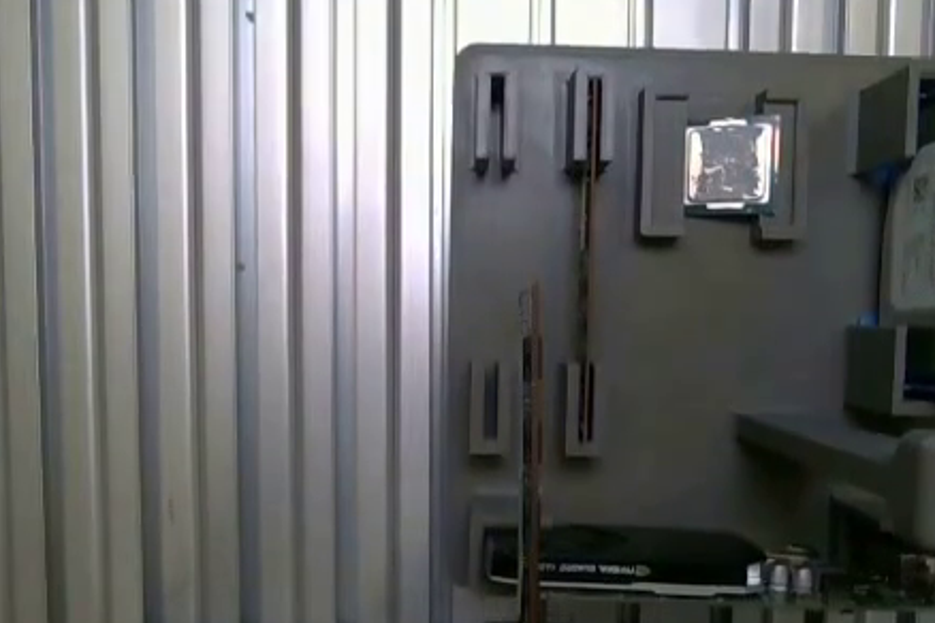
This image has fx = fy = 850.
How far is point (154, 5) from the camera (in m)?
0.33
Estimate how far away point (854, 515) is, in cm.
32.7
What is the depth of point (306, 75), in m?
0.33
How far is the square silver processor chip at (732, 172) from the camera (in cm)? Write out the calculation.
Actual size: about 3.5 cm
Edge pixels: (732, 118), (732, 210)
Size in pixels = 210 - 118 = 92 px
Depth = focal length * actual size / size in pixels = 850 * 3.5 / 92 = 32.3 cm
